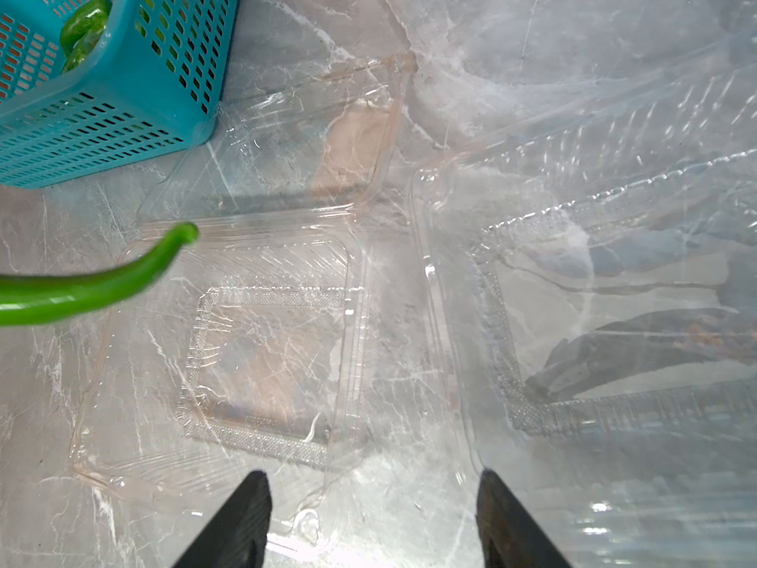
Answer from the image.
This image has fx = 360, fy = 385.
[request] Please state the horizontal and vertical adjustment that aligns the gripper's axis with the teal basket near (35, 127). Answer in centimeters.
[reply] Left: 25.0 cm / up: 6.6 cm.
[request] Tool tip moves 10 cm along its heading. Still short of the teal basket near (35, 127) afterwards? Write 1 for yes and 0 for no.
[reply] 1
